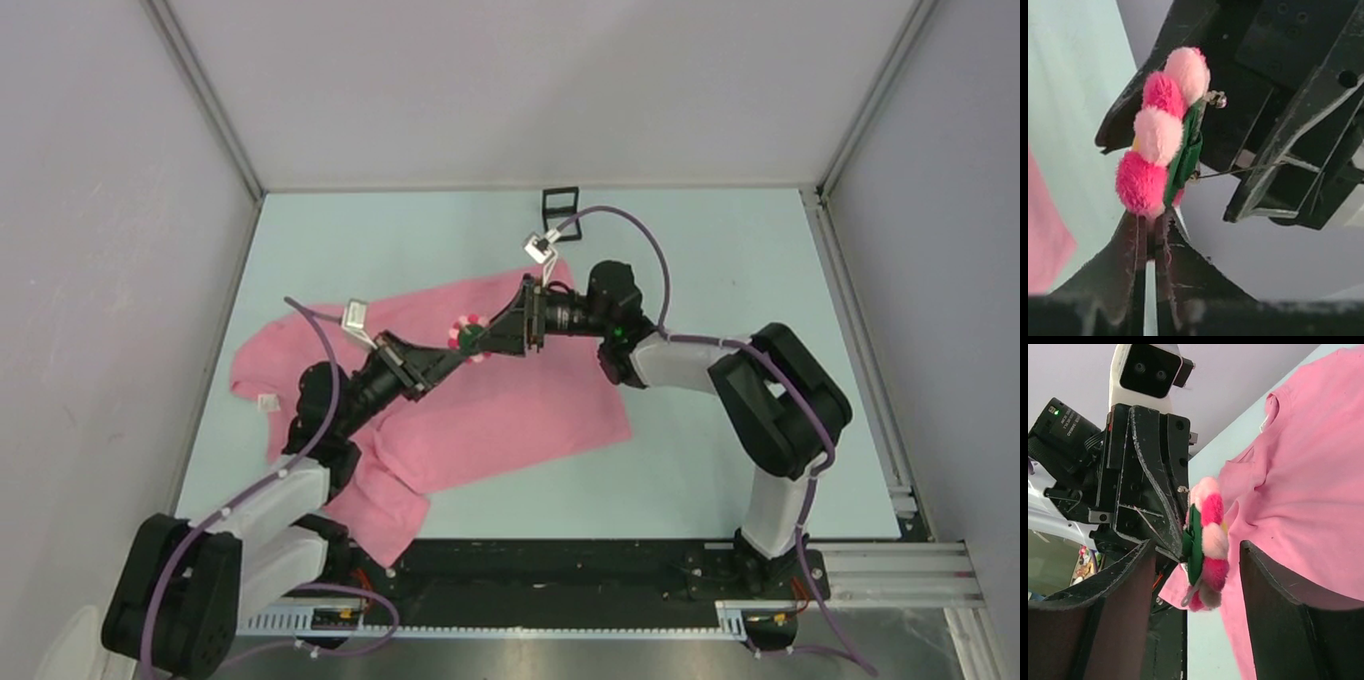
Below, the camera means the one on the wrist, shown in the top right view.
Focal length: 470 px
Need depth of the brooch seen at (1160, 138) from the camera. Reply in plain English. 12.3 centimeters, roughly.
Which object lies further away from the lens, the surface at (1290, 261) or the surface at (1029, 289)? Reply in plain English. The surface at (1290, 261) is further.
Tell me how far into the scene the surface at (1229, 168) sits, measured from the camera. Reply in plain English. The surface at (1229, 168) sits about 23.3 centimeters away.
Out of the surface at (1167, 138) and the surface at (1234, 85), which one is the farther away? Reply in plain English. The surface at (1234, 85) is further.
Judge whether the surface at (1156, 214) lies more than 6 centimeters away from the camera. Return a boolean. True
